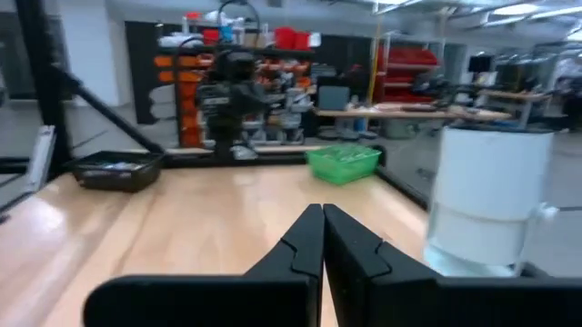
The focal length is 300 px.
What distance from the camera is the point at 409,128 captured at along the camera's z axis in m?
4.080

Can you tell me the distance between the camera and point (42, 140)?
594 millimetres

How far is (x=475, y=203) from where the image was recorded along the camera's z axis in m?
0.317

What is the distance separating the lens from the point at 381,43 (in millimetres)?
3914

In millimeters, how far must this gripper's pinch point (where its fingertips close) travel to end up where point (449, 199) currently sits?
285

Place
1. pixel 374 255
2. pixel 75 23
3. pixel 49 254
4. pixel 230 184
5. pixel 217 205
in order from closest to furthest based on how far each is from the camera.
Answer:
pixel 374 255 → pixel 49 254 → pixel 217 205 → pixel 230 184 → pixel 75 23

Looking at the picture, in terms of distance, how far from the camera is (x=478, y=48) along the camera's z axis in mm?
4387

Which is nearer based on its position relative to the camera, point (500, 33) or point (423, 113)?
point (423, 113)

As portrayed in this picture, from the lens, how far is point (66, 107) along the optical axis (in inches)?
25.20

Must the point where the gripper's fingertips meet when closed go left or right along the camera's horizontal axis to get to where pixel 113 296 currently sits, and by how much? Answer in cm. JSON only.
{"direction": "left", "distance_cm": 3.2}

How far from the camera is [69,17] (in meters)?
3.445

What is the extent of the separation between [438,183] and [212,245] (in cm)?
30.1

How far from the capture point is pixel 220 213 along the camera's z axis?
486 mm

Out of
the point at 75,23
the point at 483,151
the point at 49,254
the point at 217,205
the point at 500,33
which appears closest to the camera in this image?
the point at 483,151

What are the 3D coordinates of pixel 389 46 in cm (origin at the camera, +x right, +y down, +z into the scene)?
(132.0, -164.4, 404.7)

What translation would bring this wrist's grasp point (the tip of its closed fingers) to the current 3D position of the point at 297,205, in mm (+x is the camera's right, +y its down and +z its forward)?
(-2, 50, 420)

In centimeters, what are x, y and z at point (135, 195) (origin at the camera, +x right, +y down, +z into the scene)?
(-27.7, 5.1, 52.3)

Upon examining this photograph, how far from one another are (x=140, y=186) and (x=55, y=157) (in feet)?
0.842

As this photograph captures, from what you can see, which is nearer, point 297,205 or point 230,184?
point 297,205

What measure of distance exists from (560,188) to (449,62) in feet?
7.697

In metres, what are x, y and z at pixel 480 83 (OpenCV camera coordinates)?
(2.701, -1.210, 4.254)

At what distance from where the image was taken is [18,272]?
1.091ft

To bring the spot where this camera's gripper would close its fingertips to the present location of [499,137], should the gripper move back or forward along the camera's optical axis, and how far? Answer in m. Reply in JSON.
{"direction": "forward", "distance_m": 0.184}

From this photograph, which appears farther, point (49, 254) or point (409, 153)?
point (409, 153)

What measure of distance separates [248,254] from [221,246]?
41 mm

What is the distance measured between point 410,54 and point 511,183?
172.30 inches

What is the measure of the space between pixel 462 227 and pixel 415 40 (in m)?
4.478
